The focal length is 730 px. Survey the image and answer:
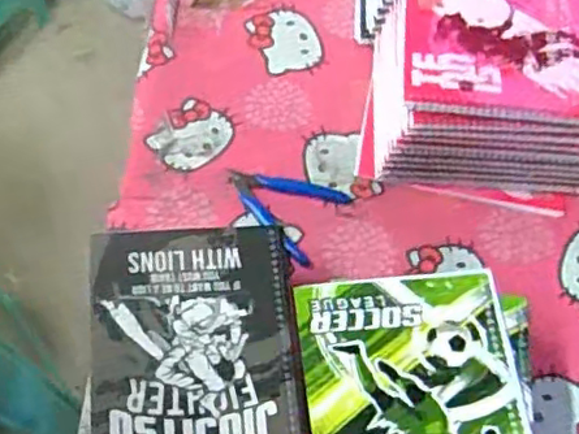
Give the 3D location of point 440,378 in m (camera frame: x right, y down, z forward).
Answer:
(0.107, 0.119, 0.537)

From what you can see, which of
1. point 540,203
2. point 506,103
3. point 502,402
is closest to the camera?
point 502,402

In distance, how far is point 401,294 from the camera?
56.2 centimetres

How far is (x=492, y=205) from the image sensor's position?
2.398 feet

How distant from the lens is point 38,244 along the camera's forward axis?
4.644 ft

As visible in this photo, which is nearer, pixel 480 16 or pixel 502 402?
pixel 502 402

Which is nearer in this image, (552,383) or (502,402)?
(502,402)

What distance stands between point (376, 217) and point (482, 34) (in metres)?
0.181

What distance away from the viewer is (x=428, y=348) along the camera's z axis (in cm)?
54.5

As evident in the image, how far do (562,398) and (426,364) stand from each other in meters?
0.186

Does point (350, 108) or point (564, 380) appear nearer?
point (564, 380)

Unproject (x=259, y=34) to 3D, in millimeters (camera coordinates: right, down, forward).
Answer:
(-36, -190, 792)

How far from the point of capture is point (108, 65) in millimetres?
1564

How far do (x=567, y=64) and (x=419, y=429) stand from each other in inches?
13.58

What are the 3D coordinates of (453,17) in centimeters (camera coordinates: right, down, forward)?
(13.8, -17.1, 68.1)

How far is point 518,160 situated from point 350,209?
15.5 centimetres

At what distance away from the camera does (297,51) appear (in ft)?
2.590

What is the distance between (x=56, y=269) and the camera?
4.558 feet

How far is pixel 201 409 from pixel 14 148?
3.854 feet

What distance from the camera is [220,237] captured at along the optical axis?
0.563m

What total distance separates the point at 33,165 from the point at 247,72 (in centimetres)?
88.3

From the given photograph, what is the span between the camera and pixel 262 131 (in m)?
0.745

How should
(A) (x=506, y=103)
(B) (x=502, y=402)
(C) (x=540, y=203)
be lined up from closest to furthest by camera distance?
1. (B) (x=502, y=402)
2. (A) (x=506, y=103)
3. (C) (x=540, y=203)
